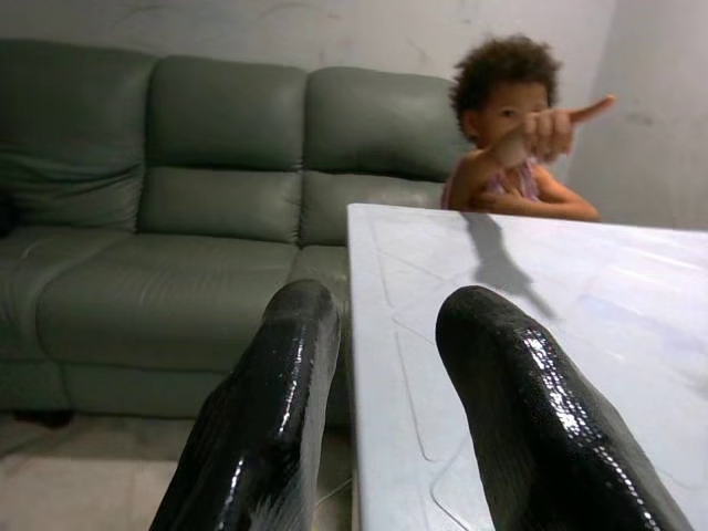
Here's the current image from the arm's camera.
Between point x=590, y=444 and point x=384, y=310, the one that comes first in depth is point x=590, y=444.
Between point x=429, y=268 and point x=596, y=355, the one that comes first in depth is point x=596, y=355.
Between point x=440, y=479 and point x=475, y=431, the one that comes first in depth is point x=475, y=431.
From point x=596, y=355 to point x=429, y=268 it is 19 cm.
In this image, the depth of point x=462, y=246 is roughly 58 cm.
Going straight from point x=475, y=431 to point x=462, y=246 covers 51 cm.
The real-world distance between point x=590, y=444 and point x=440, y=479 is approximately 18 cm.
